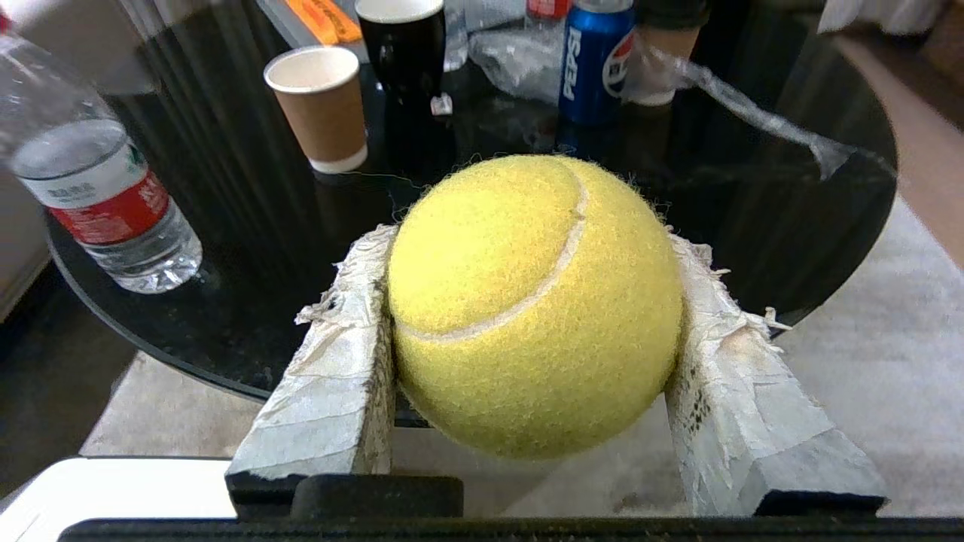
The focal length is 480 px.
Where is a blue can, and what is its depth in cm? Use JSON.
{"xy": [597, 46], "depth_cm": 44.9}
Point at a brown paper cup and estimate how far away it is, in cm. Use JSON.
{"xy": [312, 74], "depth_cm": 45.9}
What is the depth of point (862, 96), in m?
0.527
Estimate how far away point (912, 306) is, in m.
0.867
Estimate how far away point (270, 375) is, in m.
0.338
